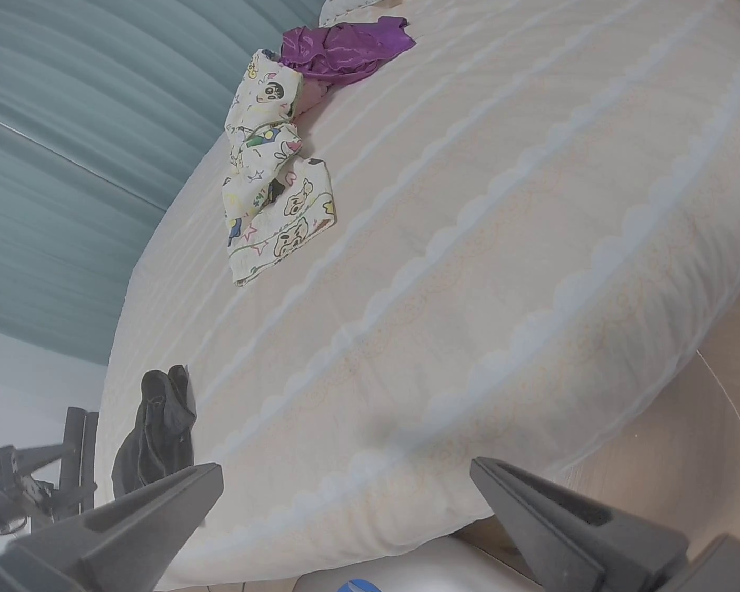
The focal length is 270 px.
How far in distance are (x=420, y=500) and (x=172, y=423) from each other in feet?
0.97

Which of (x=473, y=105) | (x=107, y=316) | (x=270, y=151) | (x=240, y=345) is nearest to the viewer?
(x=473, y=105)

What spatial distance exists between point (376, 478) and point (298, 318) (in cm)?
13.4

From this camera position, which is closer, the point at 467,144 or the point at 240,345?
the point at 467,144

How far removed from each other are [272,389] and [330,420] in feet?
0.22

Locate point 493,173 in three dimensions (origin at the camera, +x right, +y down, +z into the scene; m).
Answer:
(0.082, -0.081, 0.169)

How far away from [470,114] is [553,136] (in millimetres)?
77

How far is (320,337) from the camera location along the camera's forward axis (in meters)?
0.19

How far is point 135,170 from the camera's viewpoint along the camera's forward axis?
113.9 cm

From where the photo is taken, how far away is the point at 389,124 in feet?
0.86

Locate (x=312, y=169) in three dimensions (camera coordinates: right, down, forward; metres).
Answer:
(-0.061, -0.144, 0.292)

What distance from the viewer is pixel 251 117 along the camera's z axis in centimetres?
31.5

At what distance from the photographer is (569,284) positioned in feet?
0.39

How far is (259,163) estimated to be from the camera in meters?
0.30

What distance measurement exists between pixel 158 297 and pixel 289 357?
56.3 centimetres

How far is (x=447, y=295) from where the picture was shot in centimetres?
15.2

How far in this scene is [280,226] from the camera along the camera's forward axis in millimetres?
297

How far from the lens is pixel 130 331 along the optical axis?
2.121 feet

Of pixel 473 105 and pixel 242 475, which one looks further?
pixel 473 105

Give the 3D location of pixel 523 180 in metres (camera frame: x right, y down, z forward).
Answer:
(0.095, -0.072, 0.154)

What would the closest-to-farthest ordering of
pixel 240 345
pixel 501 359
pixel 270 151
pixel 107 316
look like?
pixel 501 359, pixel 240 345, pixel 270 151, pixel 107 316

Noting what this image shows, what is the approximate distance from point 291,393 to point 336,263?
106 millimetres
